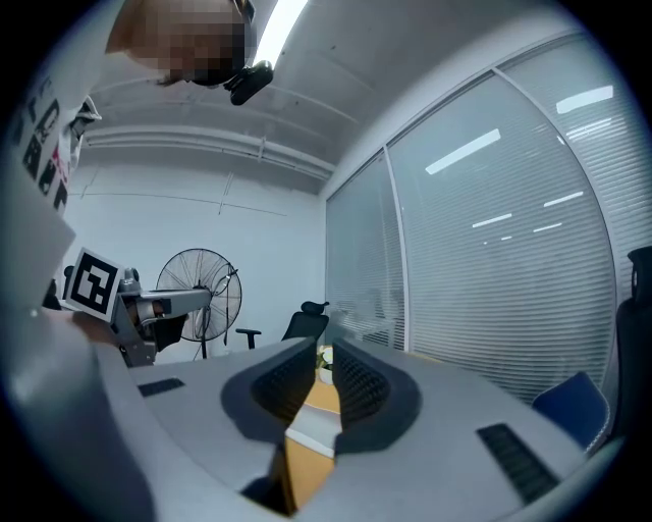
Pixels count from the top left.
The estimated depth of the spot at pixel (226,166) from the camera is 1789 mm.
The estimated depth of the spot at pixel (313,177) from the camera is 2426 mm.
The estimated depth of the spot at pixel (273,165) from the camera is 2143 mm.
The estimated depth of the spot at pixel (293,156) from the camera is 1715 mm.
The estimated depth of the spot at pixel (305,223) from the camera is 2149 mm.
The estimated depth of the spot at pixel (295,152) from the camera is 1687 mm.
